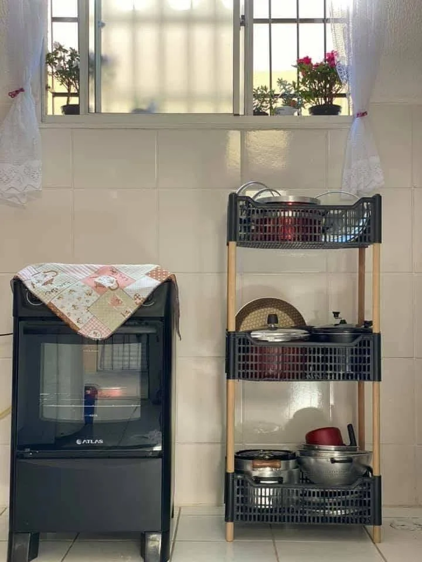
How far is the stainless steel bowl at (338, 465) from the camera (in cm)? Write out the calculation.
Endpoints: (299, 464), (370, 467)
Real size ≈ 22.0 cm
Size in the image = sqrt((370 - 299)^2 + (467 - 464)^2) = 71 px
Focal length ≈ 660 px
Depth = focal length * real size / size in the image = 660 * 22.0 / 71 = 204.5 cm
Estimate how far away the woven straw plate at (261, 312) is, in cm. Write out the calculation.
Endpoints: (235, 324), (304, 319)
Real size ≈ 23.9 cm
Size in the image = sqrt((304 - 235)^2 + (324 - 319)^2) = 69 px
Depth = focal length * real size / size in the image = 660 * 23.9 / 69 = 228.6 cm
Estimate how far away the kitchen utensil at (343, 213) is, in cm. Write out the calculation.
Endpoints: (342, 190), (342, 244)
Real size ≈ 16.7 cm
Size in the image = 244 - 190 = 54 px
Depth = focal length * real size / size in the image = 660 * 16.7 / 54 = 204.1 cm
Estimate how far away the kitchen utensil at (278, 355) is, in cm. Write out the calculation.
Endpoints: (273, 313), (273, 380)
Real size ≈ 20.7 cm
Size in the image = 380 - 313 = 67 px
Depth = focal length * real size / size in the image = 660 * 20.7 / 67 = 203.9 cm
